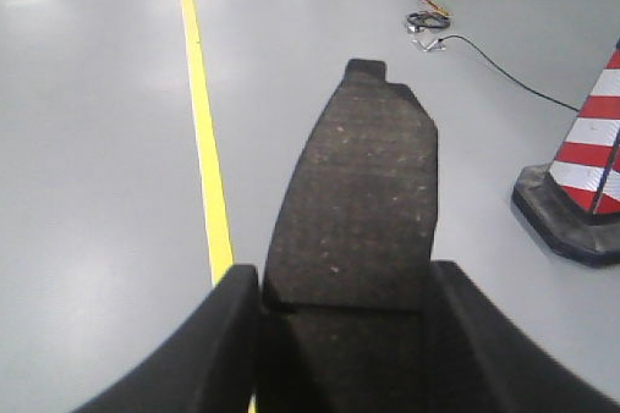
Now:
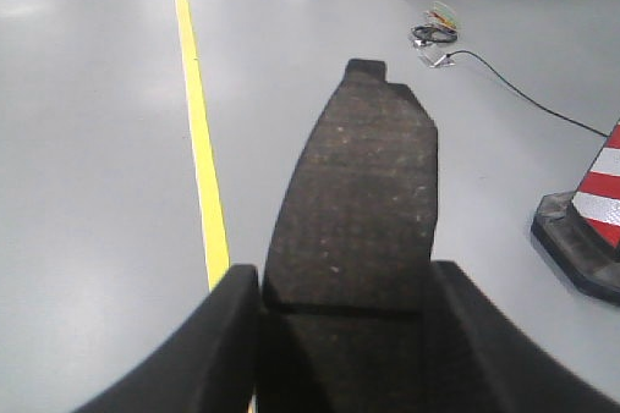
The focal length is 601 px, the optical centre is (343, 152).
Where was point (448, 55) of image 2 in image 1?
[440, 40]
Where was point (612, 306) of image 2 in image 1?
[583, 266]
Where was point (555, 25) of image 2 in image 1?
[546, 13]
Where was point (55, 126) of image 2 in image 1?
[64, 103]
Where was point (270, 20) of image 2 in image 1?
[270, 7]
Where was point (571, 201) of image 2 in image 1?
[548, 170]
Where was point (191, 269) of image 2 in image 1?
[191, 230]
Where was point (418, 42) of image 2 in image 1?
[412, 28]
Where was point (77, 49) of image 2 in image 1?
[85, 33]
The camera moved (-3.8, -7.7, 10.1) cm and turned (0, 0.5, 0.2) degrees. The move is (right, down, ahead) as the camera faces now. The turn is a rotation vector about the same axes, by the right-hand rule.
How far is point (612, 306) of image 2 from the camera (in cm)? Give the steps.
In image 1: (583, 266)
Lens distortion: small
Without the rotation = (583, 266) rotated by (0, -0.5, -0.2) degrees = (577, 265)
Disparity in y = 265 - 306 = -41 px
Pixels from centre = 265 - 152 = 113 px
Depth = (focal length · move down - pixels from centre · move ahead) / disparity = (601 · (-7.7) - 113 · 10.1) / (-41) = (-4627.7 - 1141.3) / (-41) = -5769 / (-41) = 140.7 cm
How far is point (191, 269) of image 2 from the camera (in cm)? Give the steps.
In image 1: (191, 230)
Lens distortion: small
Without the rotation = (191, 230) rotated by (0, -0.5, -0.2) degrees = (186, 231)
Disparity in y = 231 - 269 = -38 px
Pixels from centre = 231 - 152 = 79 px
Depth = (focal length · move down - pixels from centre · move ahead) / disparity = (601 · (-7.7) - 79 · 10.1) / (-38) = (-4627.7 - 797.9) / (-38) = -5425.6 / (-38) = 142.8 cm
